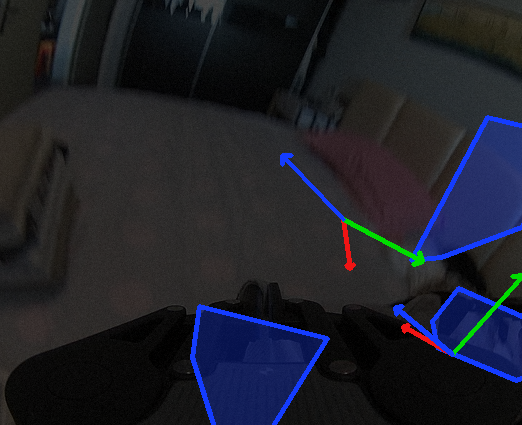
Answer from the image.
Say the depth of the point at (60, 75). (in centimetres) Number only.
229.0
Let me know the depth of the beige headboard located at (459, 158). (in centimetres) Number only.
97.1
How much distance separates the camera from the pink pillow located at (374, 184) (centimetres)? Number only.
102.1
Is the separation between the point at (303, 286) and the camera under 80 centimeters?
Yes.
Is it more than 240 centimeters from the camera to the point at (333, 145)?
No.
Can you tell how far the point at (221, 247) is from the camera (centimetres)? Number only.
56.4
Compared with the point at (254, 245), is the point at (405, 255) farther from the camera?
Yes.
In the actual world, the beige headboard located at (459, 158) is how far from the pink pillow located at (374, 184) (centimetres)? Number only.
48.4
